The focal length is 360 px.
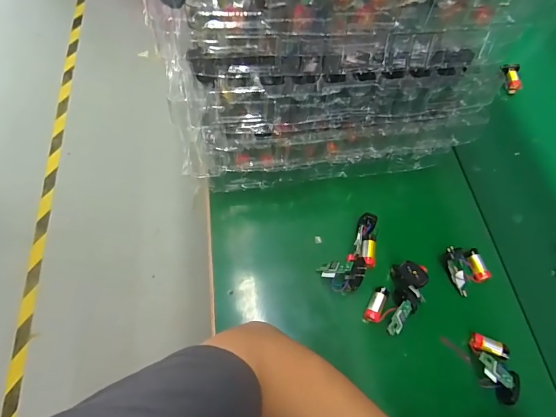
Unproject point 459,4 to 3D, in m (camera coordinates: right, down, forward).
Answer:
(0.147, -0.165, 0.270)

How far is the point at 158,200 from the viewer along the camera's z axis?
3.828ft

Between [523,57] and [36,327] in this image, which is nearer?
[523,57]

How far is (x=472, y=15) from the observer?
0.970ft

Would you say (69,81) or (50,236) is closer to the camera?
(50,236)

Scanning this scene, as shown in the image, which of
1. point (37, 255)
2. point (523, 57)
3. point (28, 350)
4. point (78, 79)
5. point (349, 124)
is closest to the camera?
point (349, 124)

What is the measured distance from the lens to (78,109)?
133.4cm

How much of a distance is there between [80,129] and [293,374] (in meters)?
1.309

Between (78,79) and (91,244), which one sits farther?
(78,79)

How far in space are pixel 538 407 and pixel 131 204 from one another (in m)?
1.101

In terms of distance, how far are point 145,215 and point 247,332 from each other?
3.086 feet

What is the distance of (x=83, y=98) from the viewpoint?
1337 mm

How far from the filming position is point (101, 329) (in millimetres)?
1084

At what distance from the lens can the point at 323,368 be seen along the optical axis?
0.894 ft

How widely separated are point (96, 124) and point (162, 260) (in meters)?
0.530

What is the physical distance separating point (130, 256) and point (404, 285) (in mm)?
961

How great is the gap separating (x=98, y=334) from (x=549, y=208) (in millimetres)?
1123

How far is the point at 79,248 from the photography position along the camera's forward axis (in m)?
1.134

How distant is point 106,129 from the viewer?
123.9 centimetres

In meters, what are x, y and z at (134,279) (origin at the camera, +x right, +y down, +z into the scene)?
(-0.427, 0.208, 1.131)

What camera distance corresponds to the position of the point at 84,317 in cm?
108.4

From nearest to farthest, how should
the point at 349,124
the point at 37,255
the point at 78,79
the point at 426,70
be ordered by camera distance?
the point at 426,70 < the point at 349,124 < the point at 37,255 < the point at 78,79

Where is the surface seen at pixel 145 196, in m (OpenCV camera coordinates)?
(-0.412, -0.043, 1.167)
